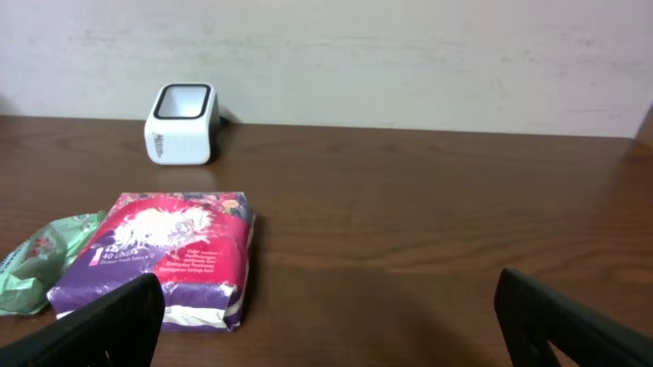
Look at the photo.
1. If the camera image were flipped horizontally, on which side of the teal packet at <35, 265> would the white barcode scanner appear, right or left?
left
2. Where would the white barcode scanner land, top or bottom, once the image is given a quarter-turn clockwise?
top
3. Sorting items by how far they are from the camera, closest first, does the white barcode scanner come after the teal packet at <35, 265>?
yes
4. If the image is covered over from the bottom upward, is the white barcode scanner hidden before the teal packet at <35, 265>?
no
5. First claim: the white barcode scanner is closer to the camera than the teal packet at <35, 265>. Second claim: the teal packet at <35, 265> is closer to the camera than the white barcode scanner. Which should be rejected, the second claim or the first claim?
the first claim
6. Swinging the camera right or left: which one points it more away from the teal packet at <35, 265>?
right
